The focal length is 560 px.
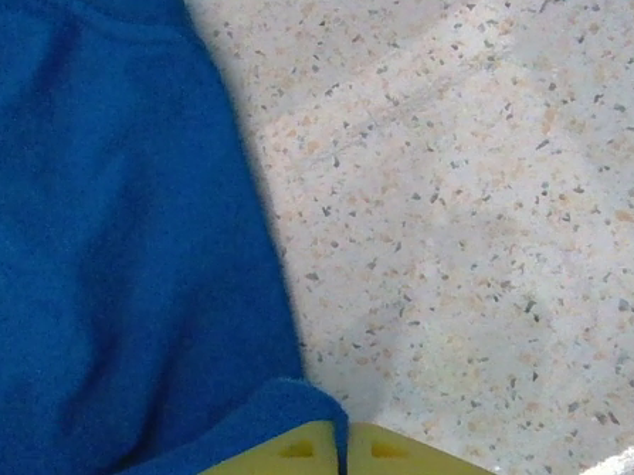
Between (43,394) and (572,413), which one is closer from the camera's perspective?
(572,413)

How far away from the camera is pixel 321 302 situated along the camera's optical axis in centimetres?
19.0

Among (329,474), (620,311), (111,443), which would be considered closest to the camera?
(329,474)

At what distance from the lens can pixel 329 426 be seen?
87 millimetres

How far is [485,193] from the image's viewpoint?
17.6 cm

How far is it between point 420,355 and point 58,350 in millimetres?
127

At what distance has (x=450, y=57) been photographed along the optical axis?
179 millimetres

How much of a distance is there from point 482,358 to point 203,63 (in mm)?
139

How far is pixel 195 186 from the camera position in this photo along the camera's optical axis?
0.639ft

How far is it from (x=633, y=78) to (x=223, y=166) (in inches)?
5.27

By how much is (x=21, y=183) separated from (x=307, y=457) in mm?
174

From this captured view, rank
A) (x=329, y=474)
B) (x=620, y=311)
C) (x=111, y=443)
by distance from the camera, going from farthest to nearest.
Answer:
(x=111, y=443), (x=620, y=311), (x=329, y=474)

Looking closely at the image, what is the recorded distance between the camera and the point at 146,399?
19.5cm

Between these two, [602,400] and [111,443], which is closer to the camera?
[602,400]

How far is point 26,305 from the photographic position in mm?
203

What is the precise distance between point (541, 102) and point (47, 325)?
0.18 meters

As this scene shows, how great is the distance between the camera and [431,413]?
180mm

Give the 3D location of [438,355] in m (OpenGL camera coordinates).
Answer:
(0.040, -0.038, -0.179)

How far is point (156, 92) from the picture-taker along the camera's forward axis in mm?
200

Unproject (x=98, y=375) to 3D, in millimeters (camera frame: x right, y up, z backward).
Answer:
(-77, -49, -198)

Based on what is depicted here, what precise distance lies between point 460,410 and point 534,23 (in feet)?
0.41

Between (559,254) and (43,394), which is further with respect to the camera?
(43,394)

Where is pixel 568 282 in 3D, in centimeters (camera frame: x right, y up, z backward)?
(7.8, -1.4, -16.9)
